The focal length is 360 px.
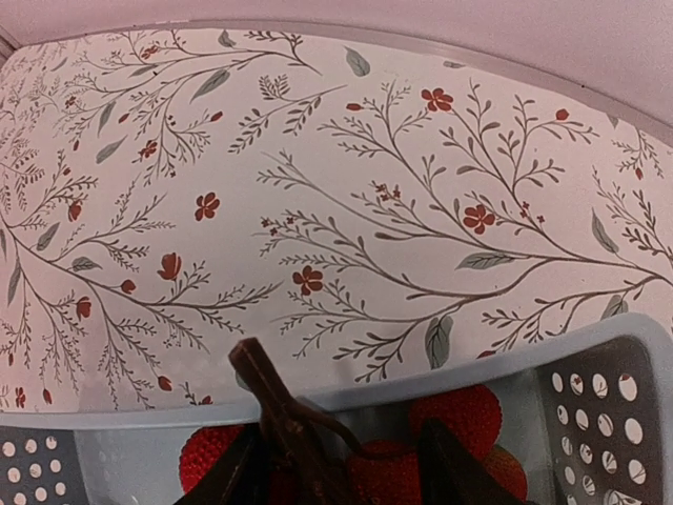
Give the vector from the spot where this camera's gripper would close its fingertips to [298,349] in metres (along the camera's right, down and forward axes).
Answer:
(-0.020, -0.005, 0.072)

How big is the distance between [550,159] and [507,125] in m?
0.03

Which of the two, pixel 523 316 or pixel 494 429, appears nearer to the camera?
pixel 494 429

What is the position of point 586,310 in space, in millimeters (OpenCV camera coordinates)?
(125, 30, 149)

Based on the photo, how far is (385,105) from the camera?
19.4cm

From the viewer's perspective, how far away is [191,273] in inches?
7.20

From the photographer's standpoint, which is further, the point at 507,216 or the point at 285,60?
the point at 285,60

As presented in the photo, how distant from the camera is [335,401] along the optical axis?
0.07m

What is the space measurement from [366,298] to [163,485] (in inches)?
5.96

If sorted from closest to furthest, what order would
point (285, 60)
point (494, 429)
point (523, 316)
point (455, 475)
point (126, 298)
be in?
point (455, 475), point (494, 429), point (523, 316), point (126, 298), point (285, 60)

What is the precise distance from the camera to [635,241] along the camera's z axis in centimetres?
15.3

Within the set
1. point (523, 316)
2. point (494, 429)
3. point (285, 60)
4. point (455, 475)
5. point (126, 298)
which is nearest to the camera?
point (455, 475)

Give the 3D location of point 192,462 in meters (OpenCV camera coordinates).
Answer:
(-0.043, 0.062, 0.087)

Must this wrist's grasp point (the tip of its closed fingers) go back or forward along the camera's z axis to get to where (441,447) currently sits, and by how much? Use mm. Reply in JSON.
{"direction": "back", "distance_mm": 20}

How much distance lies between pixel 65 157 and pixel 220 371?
8.69 inches

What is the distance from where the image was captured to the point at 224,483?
6.1cm

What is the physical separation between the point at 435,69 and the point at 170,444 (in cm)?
26.3

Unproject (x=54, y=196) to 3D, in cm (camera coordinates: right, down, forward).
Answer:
(-22.2, -4.2, 21.8)

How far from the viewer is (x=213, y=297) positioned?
178mm

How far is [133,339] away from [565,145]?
0.27m

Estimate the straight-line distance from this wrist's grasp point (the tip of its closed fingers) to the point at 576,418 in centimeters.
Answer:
9.2

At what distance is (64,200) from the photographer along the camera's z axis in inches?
8.44

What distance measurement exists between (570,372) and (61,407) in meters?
0.28

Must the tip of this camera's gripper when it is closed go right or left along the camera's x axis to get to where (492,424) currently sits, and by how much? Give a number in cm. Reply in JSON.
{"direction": "right", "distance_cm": 4.0}

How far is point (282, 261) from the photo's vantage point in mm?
177

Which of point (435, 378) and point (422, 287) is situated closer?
point (435, 378)

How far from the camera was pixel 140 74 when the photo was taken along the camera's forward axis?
23.7 cm
